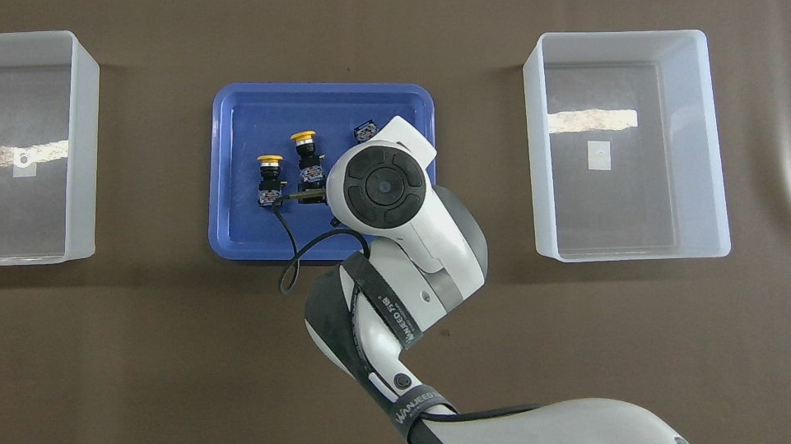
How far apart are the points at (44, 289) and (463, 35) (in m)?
0.760
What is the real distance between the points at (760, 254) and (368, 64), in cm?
66.9
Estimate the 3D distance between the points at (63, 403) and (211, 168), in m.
0.401
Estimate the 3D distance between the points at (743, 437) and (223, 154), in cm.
87.5
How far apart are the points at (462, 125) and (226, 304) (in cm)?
45.8
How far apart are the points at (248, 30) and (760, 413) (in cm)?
97.3
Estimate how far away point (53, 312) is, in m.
0.844
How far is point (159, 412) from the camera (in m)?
0.825
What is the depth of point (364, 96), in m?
0.882
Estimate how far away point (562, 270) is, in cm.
86.1
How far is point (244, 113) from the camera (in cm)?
88.9
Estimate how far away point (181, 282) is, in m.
0.855
